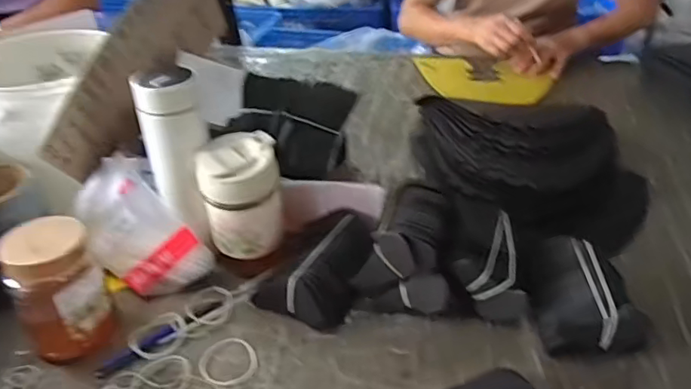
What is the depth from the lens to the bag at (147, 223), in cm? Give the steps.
Edges: (103, 159), (190, 283)
True size across the view: about 16.9 cm
Size in pixels = sqrt((190 - 103)^2 + (283 - 159)^2) = 151 px
Focal length: about 540 px
Depth = focal length * true size / size in pixels = 540 * 16.9 / 151 = 60.4 cm
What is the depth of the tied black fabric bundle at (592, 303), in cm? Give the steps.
Edges: (533, 315), (646, 316)
True size across the view: about 11.6 cm
Size in pixels = sqrt((646 - 533)^2 + (316 - 315)^2) = 113 px
Depth = focal length * true size / size in pixels = 540 * 11.6 / 113 = 55.4 cm
